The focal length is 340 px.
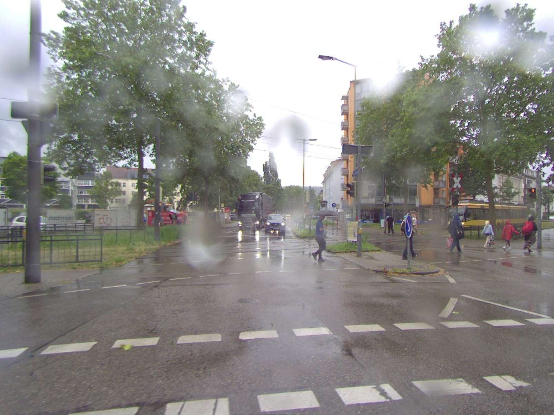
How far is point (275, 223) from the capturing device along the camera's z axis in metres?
30.3

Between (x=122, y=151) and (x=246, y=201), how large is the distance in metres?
15.1

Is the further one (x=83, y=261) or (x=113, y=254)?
(x=113, y=254)

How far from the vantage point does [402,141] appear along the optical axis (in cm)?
2423

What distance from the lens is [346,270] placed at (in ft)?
51.4

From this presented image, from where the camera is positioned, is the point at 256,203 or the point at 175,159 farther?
the point at 256,203

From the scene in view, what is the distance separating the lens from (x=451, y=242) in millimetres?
14836

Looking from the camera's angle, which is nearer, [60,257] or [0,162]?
[60,257]

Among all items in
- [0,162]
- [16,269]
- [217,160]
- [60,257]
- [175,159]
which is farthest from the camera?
[0,162]

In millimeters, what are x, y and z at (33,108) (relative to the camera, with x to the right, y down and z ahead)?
(-5949, -2338, 8376)

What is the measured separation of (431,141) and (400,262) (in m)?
15.9

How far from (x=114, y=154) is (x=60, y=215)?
588cm

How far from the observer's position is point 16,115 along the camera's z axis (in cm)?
847

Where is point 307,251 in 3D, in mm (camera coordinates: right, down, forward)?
(1040, 1436, 11549)

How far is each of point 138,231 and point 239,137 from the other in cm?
1851

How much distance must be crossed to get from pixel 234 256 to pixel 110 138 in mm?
16721

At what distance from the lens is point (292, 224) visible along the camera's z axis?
33.5m

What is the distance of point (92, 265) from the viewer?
35.2 ft

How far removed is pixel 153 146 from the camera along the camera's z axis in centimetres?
2306

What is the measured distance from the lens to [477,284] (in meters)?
7.20

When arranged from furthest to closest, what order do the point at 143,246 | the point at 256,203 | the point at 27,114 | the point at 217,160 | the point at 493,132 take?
the point at 256,203 > the point at 217,160 > the point at 493,132 > the point at 143,246 > the point at 27,114

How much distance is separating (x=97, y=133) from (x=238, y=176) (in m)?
15.0

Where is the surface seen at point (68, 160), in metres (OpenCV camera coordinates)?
(-14.83, -3.23, 24.27)
